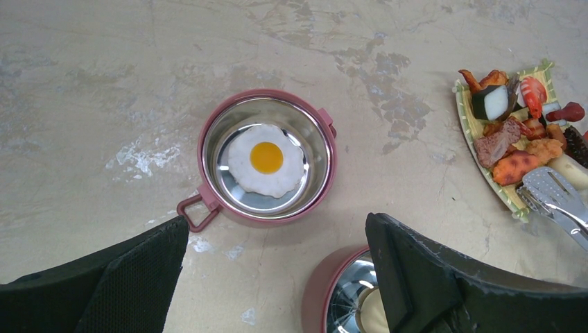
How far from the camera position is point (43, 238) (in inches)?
11.64

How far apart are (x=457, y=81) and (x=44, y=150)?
53.7cm

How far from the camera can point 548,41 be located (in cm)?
56.1

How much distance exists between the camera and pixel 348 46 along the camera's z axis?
0.448 metres

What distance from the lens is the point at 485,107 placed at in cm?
42.4

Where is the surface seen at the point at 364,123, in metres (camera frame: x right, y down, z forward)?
(0.092, -0.063, 0.417)

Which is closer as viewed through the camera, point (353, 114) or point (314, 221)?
point (314, 221)

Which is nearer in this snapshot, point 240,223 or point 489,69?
point 240,223

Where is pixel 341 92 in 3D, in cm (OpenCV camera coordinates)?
(6.1, -10.9, 42.3)

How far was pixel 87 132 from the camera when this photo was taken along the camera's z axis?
0.331 metres

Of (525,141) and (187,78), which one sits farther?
(525,141)

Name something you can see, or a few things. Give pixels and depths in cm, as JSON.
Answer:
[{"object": "egg", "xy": [267, 159], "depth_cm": 35.9}]

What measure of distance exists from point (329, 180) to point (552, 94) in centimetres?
46.4

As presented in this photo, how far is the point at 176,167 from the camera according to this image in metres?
0.343

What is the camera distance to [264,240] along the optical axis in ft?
1.128

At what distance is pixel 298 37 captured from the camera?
1.417 feet

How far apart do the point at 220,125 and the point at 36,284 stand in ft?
0.858
